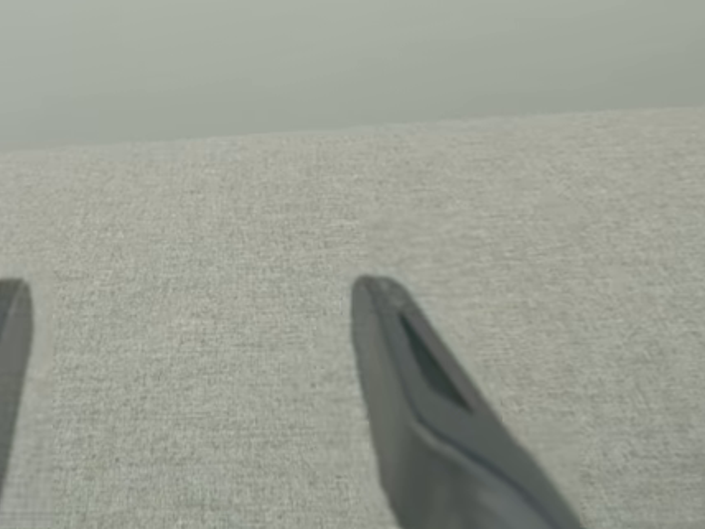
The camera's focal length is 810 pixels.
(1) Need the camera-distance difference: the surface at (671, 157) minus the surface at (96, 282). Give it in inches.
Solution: 3.7
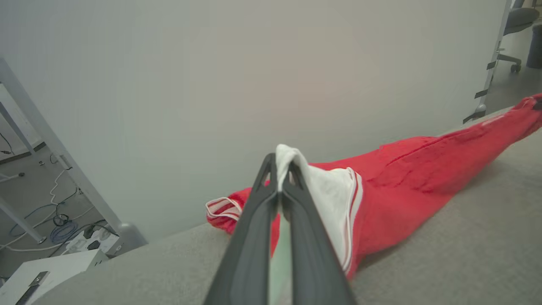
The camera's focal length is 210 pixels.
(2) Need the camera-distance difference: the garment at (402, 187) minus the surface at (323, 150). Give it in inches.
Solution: -12.7
